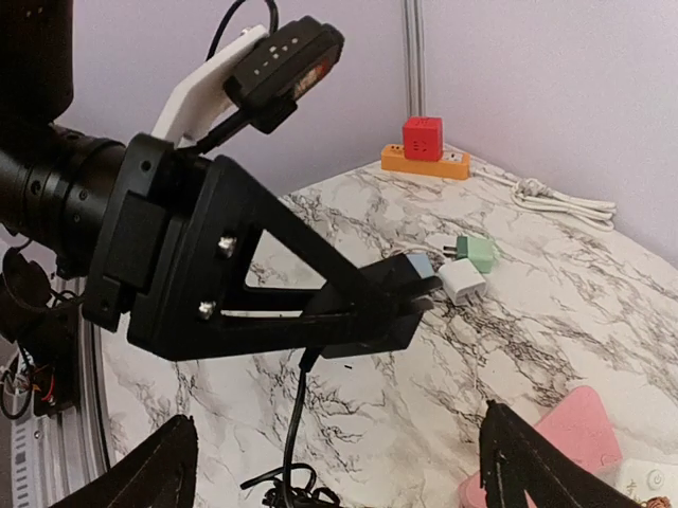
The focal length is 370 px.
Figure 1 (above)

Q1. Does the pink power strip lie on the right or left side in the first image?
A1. right

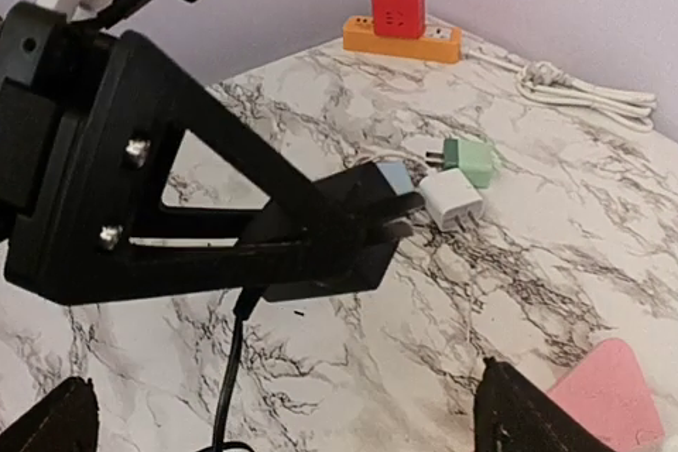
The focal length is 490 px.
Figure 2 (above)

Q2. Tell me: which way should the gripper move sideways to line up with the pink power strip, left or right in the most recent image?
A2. right

